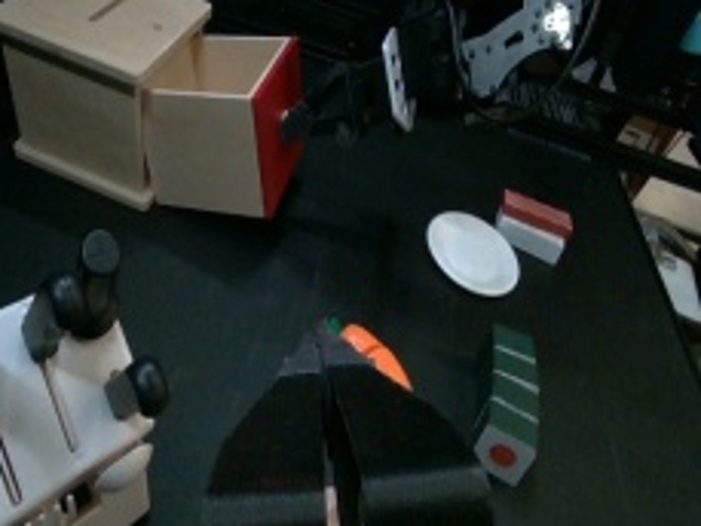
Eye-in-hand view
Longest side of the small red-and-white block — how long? 6.9 cm
